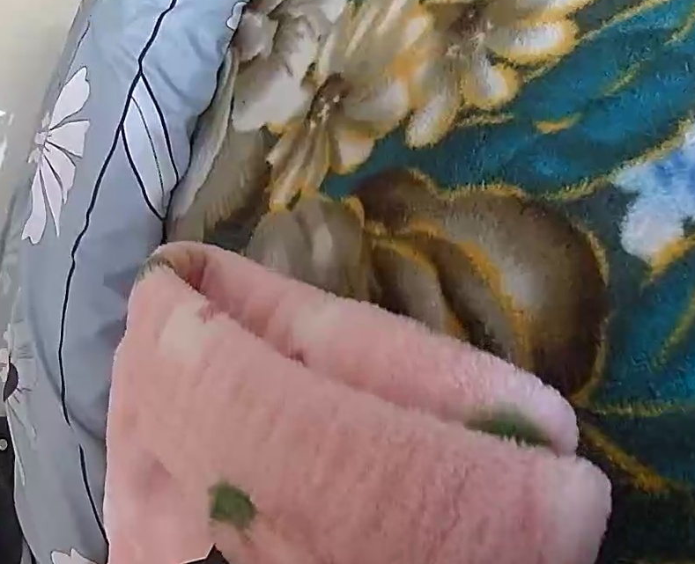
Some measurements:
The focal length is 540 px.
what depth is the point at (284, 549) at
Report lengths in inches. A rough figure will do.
The point at (284, 549) has a depth from the camera of 4 in.
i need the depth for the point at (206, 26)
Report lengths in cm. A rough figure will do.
Looking through the camera, the point at (206, 26) is about 27 cm away.
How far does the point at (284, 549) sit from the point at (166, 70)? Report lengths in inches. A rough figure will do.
The estimated distance from the point at (284, 549) to the point at (166, 70) is 10 in.
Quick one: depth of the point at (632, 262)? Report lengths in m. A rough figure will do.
Measured from the camera, the point at (632, 262) is 0.10 m away.
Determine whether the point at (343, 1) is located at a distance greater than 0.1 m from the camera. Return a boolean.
true
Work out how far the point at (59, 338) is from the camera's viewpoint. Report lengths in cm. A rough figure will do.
From the viewpoint of this photo, the point at (59, 338) is 29 cm away.
